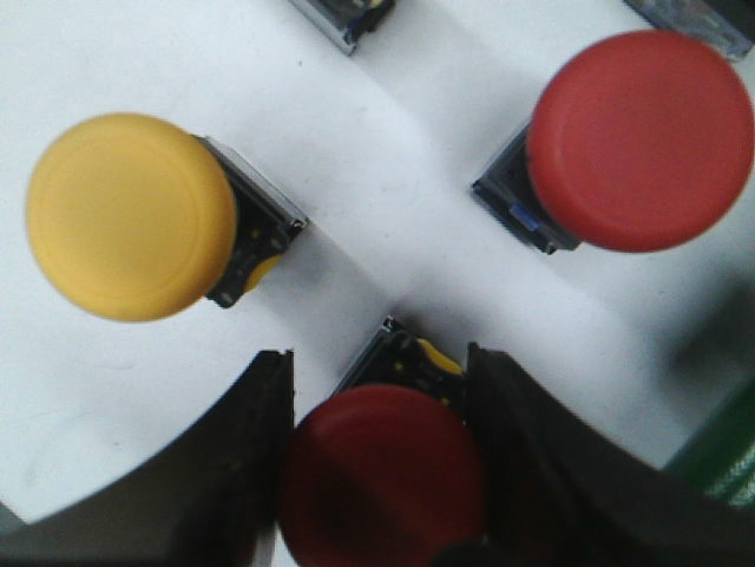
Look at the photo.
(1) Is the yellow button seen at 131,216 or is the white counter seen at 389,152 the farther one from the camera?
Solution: The white counter.
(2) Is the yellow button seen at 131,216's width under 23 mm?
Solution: No.
